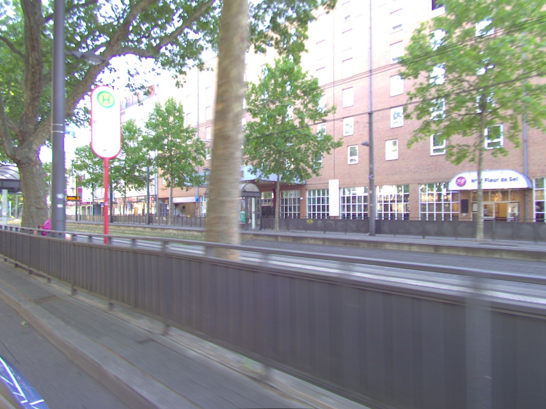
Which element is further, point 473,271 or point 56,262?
point 473,271

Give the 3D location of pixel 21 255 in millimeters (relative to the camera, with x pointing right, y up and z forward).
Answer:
(-5644, -1110, 7767)

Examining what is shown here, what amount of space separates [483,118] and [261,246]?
10716 mm

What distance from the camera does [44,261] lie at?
646cm

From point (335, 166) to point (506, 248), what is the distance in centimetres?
2339

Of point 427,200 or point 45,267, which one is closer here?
point 45,267

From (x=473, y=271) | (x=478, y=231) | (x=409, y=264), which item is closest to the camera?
(x=473, y=271)

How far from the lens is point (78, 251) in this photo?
5.25m

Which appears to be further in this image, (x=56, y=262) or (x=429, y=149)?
(x=429, y=149)

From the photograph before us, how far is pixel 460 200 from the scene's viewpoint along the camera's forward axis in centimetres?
2594

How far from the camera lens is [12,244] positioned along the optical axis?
8396 mm

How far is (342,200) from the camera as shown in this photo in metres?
33.8

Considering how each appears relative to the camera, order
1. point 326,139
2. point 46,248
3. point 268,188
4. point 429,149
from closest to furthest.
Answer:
1. point 46,248
2. point 326,139
3. point 429,149
4. point 268,188

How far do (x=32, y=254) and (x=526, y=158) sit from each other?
91.5 feet

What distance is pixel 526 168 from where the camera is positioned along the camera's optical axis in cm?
2305

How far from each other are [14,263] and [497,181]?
82.7ft

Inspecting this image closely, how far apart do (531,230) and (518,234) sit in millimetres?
453

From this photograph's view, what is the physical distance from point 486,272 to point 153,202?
56275 millimetres

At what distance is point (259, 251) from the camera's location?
13.9m

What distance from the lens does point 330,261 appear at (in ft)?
35.4

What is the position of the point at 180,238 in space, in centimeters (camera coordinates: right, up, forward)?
(-594, -210, 2215)

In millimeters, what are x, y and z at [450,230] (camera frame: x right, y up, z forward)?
(7963, -1145, 15083)

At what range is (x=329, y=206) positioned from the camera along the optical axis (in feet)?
111
